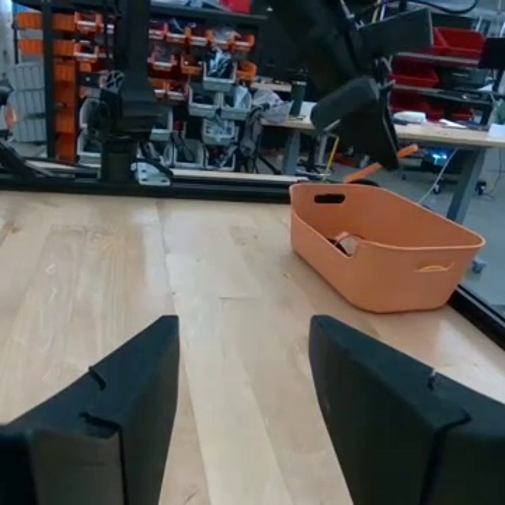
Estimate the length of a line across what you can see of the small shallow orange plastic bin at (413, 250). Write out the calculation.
True span ~ 20.4 cm
Edges: (291, 207), (453, 288)
Span in the image = sqrt((453 - 291)**2 + (288 - 207)**2) = 181 px
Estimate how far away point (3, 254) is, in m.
0.489
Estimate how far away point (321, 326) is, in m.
0.099
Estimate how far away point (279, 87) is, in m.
2.357
